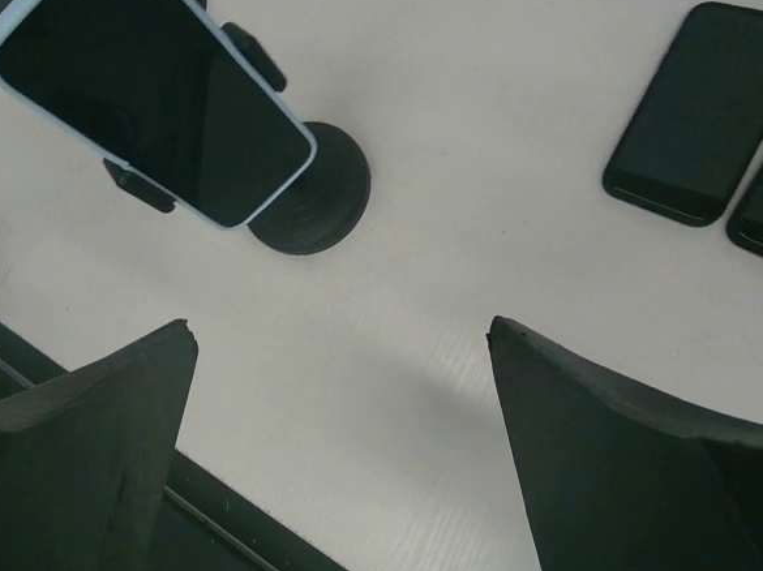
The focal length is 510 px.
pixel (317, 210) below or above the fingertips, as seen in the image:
Above.
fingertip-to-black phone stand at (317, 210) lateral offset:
0.021m to the left.
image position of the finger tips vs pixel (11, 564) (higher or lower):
Higher.
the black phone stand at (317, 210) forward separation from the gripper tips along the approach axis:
0.198m.
